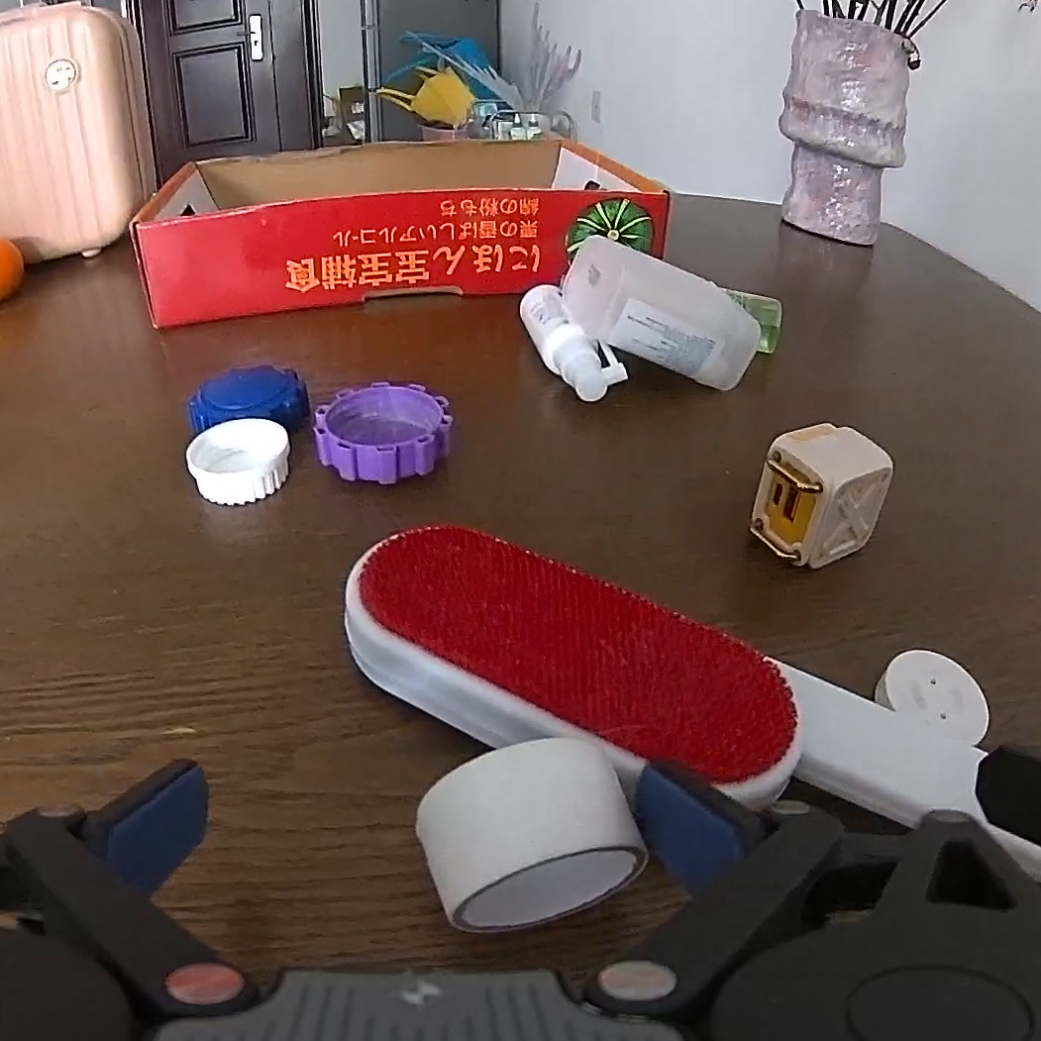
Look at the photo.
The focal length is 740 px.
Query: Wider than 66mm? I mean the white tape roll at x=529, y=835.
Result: no
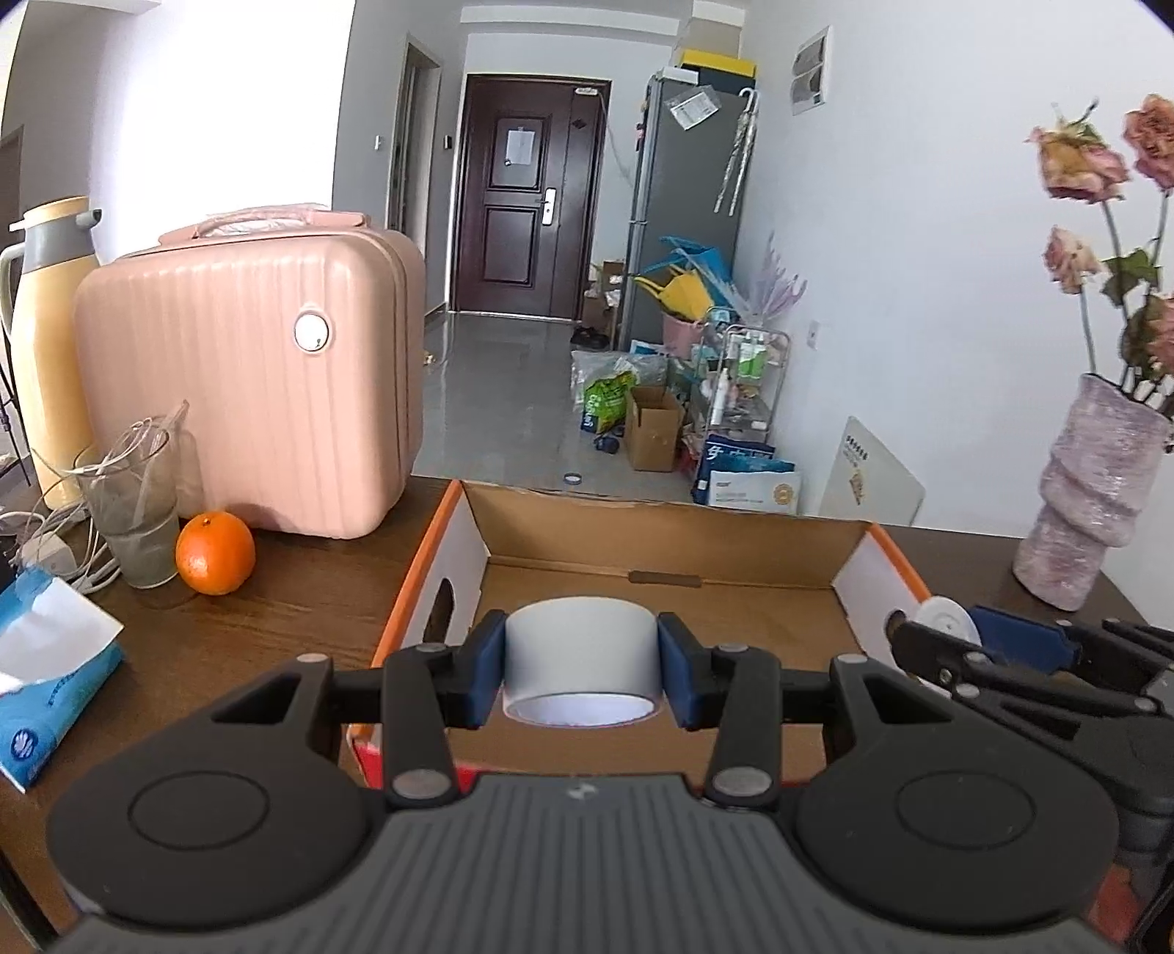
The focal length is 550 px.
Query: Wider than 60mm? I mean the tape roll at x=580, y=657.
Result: no
